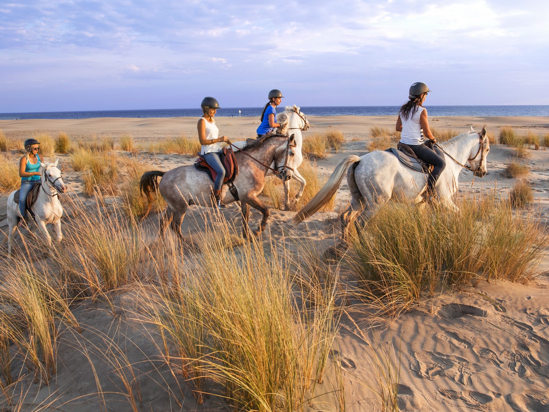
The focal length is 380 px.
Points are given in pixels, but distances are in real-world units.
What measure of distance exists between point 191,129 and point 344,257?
2877 centimetres

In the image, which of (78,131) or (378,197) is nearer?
(378,197)

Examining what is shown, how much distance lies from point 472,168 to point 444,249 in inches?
120

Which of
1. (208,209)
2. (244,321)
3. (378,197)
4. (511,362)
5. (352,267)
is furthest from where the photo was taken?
(208,209)

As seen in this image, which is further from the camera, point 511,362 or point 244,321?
point 511,362

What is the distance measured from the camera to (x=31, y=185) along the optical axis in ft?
20.6

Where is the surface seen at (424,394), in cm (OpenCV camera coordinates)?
(103, 130, 264)

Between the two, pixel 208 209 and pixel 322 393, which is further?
pixel 208 209

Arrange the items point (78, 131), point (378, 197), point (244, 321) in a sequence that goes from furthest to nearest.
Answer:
1. point (78, 131)
2. point (378, 197)
3. point (244, 321)

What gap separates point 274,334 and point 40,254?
5429 millimetres

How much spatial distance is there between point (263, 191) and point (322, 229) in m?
2.56

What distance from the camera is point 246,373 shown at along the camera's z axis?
2275 mm

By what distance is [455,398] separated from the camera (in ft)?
8.59

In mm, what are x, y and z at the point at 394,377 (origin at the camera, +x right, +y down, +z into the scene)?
(864, 1231, 2749)

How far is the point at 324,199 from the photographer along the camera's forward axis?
18.2 feet

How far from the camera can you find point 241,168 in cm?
621

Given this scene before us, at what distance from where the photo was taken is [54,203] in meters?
5.93

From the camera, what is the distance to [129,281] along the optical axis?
4.23 m

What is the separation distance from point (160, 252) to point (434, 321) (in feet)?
10.6

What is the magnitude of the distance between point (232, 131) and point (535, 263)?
986 inches

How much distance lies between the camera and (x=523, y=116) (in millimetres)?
49848

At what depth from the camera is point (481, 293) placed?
3.60 m

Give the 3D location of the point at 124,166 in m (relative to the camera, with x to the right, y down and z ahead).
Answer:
(-4.41, -1.16, 11.06)
